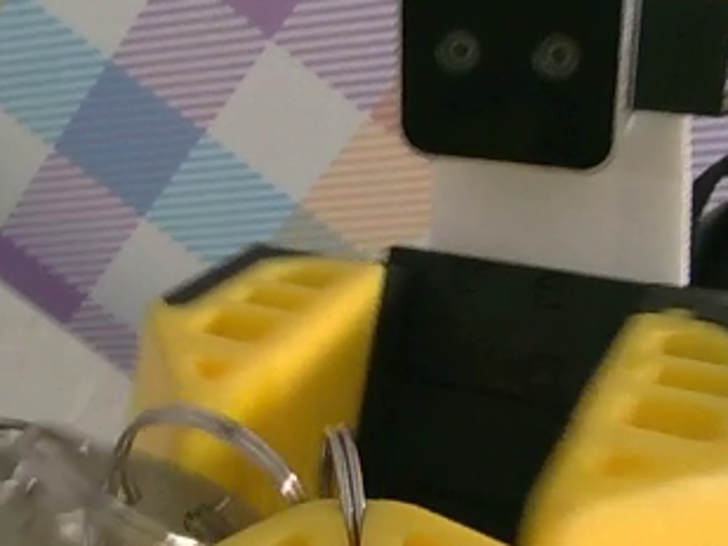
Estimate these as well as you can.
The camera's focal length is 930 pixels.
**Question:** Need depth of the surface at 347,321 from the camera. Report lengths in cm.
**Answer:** The depth is 15.0 cm.

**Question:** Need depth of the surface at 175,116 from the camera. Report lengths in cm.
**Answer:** The depth is 68.1 cm.

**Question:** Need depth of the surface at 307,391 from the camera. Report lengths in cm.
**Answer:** The depth is 13.7 cm.

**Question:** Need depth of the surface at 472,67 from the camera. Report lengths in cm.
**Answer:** The depth is 17.3 cm.

